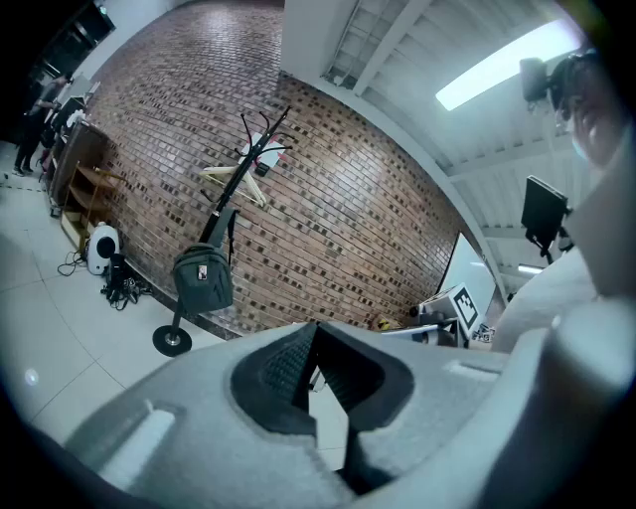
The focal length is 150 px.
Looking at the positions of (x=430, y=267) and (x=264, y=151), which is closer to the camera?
(x=264, y=151)

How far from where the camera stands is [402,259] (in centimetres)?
143.7

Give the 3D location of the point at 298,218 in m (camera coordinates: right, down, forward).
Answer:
(-0.158, -0.271, 1.151)

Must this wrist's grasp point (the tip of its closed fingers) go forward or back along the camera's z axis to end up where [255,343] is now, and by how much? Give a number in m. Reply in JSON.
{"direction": "back", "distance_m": 0.037}

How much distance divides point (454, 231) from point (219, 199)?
2608mm

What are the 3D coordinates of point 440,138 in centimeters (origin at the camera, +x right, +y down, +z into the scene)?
(145.0, -136.1, 122.6)

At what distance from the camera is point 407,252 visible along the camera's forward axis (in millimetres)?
1445

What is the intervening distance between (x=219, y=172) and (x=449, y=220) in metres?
2.490

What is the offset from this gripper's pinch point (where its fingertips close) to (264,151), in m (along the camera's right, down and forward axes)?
(-0.327, -0.653, 0.652)

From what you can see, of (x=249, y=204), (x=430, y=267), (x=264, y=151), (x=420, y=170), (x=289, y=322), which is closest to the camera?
(x=264, y=151)

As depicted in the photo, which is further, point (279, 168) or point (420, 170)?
point (420, 170)

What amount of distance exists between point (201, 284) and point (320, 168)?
3.849 ft

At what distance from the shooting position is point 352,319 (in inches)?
53.45

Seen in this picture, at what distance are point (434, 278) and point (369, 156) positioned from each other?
1.633 metres

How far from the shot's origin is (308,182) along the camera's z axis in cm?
114.0

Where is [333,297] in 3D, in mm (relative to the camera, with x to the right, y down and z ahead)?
(129, 397, 1286)

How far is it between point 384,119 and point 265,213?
1.611 meters

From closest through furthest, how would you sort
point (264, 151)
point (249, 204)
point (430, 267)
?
point (264, 151) → point (249, 204) → point (430, 267)

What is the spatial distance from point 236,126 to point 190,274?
1226mm

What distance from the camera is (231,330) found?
1.101 metres

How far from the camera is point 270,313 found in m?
1.172

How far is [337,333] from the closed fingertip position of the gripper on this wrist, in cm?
2.1

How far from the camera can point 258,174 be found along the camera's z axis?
1039mm

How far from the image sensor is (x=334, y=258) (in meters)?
1.252

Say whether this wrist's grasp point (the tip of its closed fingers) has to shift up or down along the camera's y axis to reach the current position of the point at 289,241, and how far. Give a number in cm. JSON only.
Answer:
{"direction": "up", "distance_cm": 14.5}

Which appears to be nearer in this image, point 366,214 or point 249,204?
point 249,204

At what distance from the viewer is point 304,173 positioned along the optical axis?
112.5 cm
